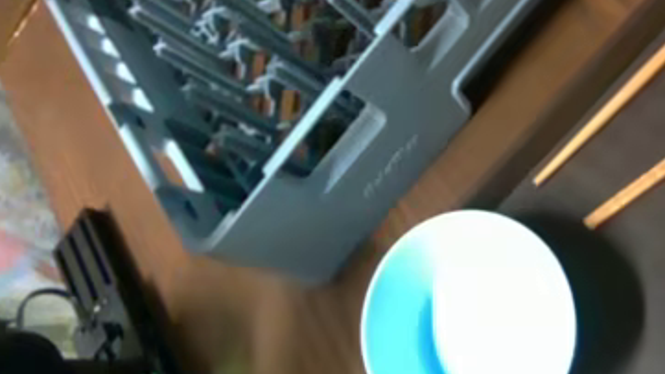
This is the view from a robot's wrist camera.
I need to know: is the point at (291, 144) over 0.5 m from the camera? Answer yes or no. no
